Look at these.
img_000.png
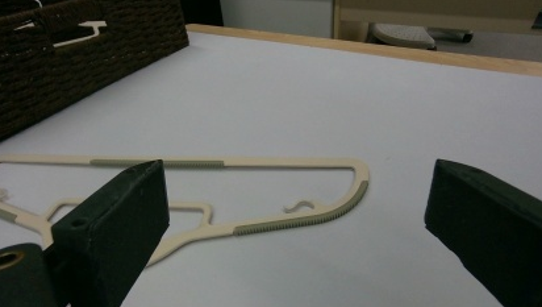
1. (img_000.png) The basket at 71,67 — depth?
The image puts the basket at 71,67 at a depth of 389 mm.
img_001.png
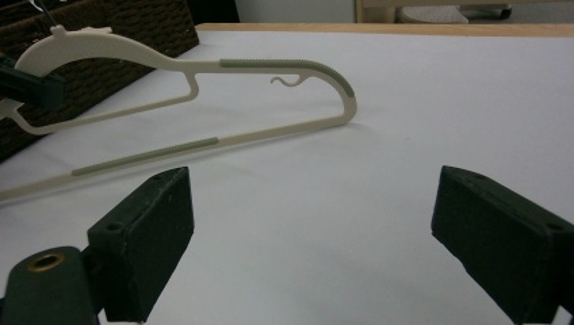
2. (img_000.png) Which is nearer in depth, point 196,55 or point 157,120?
When point 196,55 and point 157,120 are compared by distance to the camera, the closer is point 157,120.
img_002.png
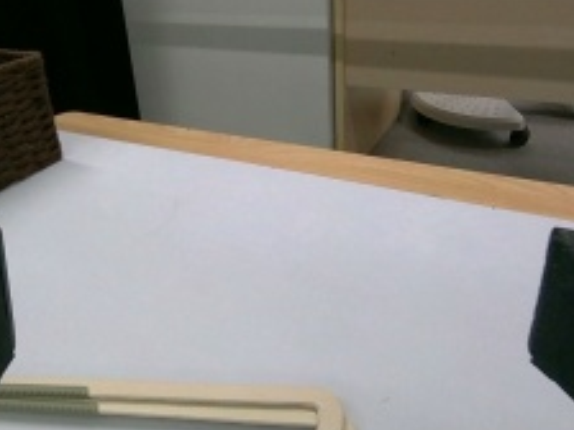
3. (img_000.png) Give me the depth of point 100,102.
Measured from the camera, point 100,102 is 408 mm away.
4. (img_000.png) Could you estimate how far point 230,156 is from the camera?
Relative to the camera, point 230,156 sits at a depth of 292 mm.
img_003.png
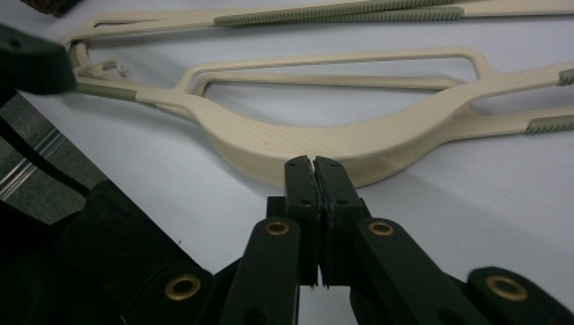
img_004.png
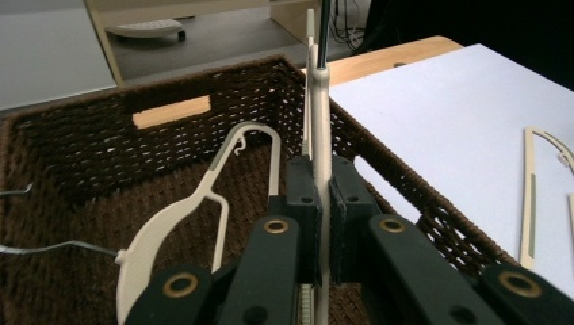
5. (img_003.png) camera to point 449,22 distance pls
From where the picture was taken, point 449,22 is about 168 mm away.
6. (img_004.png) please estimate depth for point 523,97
The camera sees point 523,97 at a depth of 564 mm.
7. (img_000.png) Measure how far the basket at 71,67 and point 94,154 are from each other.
The vector from the basket at 71,67 to point 94,154 has a length of 159 mm.
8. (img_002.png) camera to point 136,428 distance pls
The z-distance from the camera to point 136,428 is 289 mm.
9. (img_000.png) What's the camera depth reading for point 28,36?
The z-distance from the camera to point 28,36 is 341 mm.
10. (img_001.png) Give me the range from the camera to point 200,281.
The distance from the camera to point 200,281 is 190 mm.
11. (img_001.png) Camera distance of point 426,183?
Point 426,183 sits 213 mm from the camera.
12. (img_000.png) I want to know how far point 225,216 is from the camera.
The depth at point 225,216 is 235 mm.
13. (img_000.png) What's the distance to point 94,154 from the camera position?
In camera coordinates, point 94,154 has a depth of 316 mm.
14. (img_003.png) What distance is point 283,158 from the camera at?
The z-distance from the camera to point 283,158 is 108 mm.
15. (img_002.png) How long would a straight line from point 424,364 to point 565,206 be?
Straight-line distance, point 424,364 to point 565,206: 239 mm.
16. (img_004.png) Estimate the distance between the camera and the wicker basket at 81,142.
The wicker basket at 81,142 appears at a camera distance of 270 mm.
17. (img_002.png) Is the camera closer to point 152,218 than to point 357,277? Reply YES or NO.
NO
